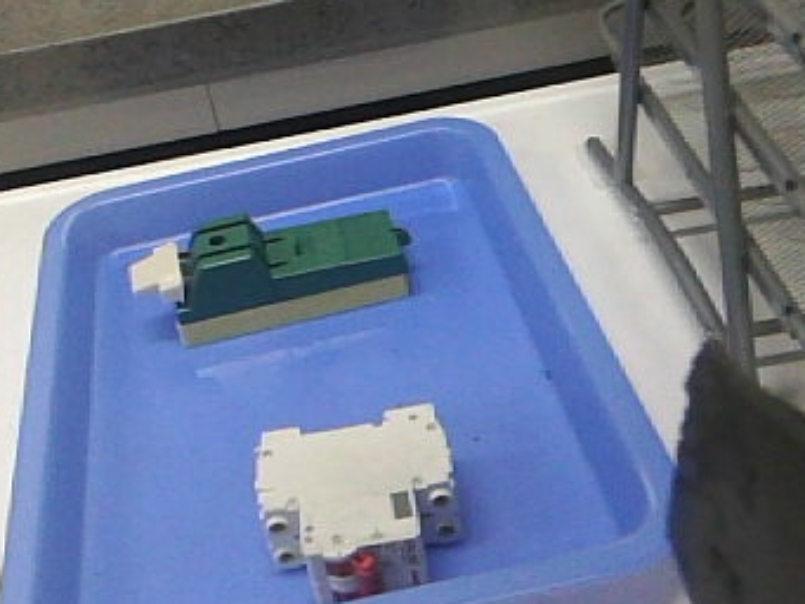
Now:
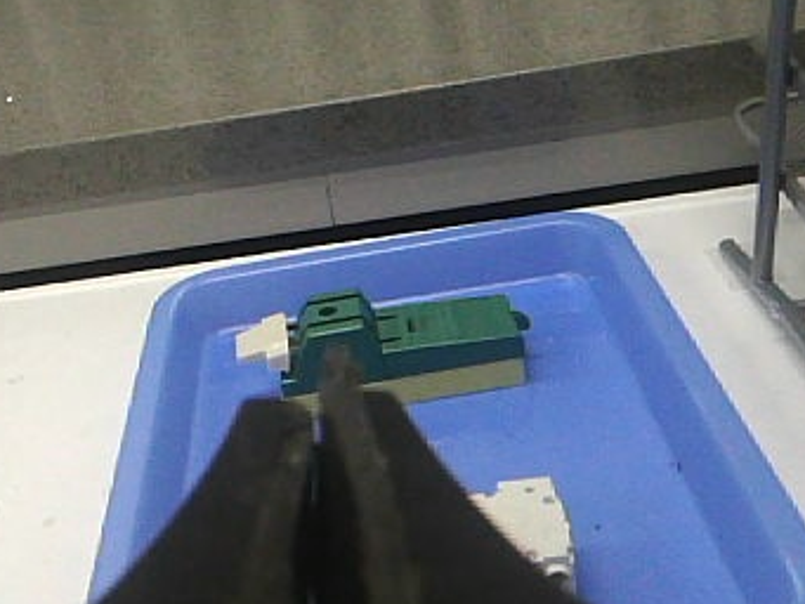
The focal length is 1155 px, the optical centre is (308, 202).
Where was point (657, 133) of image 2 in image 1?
[527, 28]
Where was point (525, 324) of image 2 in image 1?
[406, 239]
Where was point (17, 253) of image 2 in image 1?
out of view
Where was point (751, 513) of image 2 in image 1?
[611, 426]
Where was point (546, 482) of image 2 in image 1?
[428, 408]
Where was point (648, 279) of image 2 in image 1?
[519, 188]
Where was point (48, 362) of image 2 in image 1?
out of view
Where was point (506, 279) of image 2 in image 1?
[388, 186]
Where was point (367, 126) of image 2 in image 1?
[245, 35]
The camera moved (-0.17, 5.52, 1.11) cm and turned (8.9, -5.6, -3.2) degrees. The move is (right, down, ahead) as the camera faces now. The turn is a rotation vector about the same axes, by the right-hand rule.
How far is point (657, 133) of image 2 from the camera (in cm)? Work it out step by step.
In image 1: (527, 28)
Lens distortion: small
Without the rotation = (527, 28) rotated by (-8.9, 5.6, 3.2) degrees = (648, 223)
Disparity in y = 223 - 133 = 90 px
Pixels from centre = 223 - 202 = 21 px
Depth = (focal length * move down - pixels from centre * move ahead) / disparity = (1155 * 5.52 - 21 * 1.11) / 90 = (6375.6 - 23.31) / 90 = 6352.29 / 90 = 70.6 cm
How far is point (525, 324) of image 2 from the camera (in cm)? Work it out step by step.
In image 1: (406, 239)
Lens distortion: small
Without the rotation = (406, 239) rotated by (-8.9, 5.6, 3.2) degrees = (517, 432)
Disparity in y = 432 - 324 = 108 px
Pixels from centre = 432 - 202 = 230 px
Depth = (focal length * move down - pixels from centre * move ahead) / disparity = (1155 * 5.52 - 230 * 1.11) / 108 = (6375.6 - 255.3) / 108 = 6120.3 / 108 = 56.7 cm
